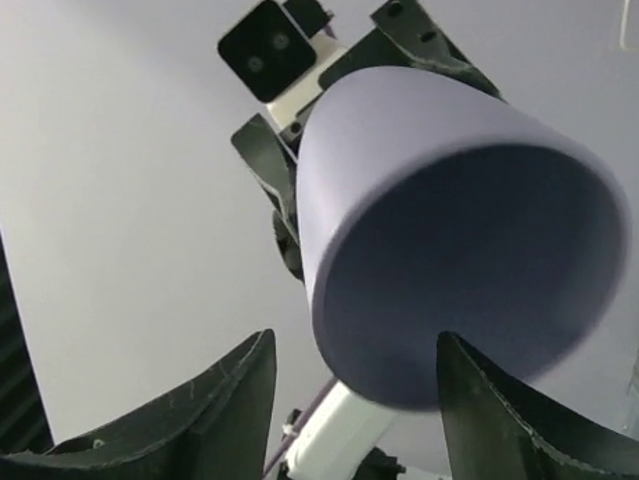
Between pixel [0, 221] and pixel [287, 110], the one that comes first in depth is pixel [287, 110].
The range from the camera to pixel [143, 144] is 72.3 centimeters.
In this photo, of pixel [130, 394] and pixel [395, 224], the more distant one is pixel [130, 394].
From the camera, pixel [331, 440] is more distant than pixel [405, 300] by 25.4 centimeters.
